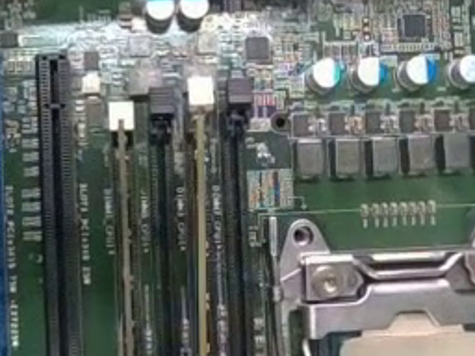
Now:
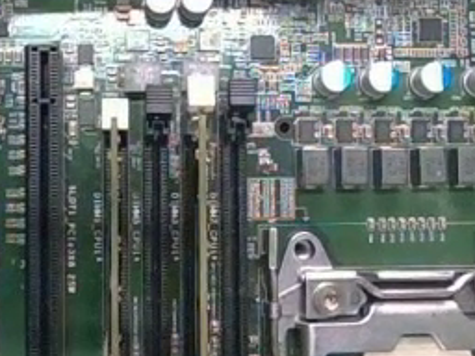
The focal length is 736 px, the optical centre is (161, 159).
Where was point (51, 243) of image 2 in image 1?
[66, 239]
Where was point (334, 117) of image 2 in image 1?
[327, 111]
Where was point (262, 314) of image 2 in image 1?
[266, 297]
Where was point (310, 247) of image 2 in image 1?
[309, 234]
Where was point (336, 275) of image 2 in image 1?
[334, 259]
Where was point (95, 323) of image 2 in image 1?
[110, 311]
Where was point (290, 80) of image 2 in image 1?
[284, 78]
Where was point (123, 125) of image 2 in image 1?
[129, 126]
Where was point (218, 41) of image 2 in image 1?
[214, 44]
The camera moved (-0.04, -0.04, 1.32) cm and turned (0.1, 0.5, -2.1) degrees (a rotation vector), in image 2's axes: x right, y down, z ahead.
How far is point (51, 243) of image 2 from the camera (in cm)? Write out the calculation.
In image 1: (66, 239)
Lens distortion: small
Corrected for the turn = (66, 239) rotated by (-0.1, -0.5, 2.1) degrees = (57, 237)
Shift in x = 57 - 51 = 6 px, too small to triangulate
Depth ≈ 19.0 cm
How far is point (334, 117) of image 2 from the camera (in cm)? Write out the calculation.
In image 1: (327, 111)
Lens distortion: small
Corrected for the turn = (327, 111) rotated by (-0.1, -0.5, 2.1) degrees = (322, 118)
Shift in x = 322 - 334 = -12 px
Pixels from centre = 322 - 161 = 161 px
Depth = (focal length · move right - pixels from centre · move ahead) / shift = (736 · (-0.04) - 161 · 1.32) / (-12) = (-29.44 - 212.52) / (-12) = -241.96 / (-12) = 20.2 cm
